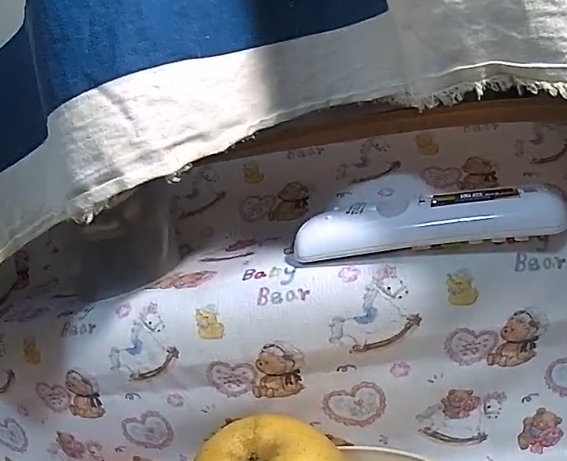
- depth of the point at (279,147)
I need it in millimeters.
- roughly 397mm
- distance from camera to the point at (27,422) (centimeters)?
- roughly 31.2cm
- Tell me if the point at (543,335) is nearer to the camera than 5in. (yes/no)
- no
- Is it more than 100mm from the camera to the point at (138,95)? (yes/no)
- yes
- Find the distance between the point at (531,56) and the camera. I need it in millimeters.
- roughly 165mm
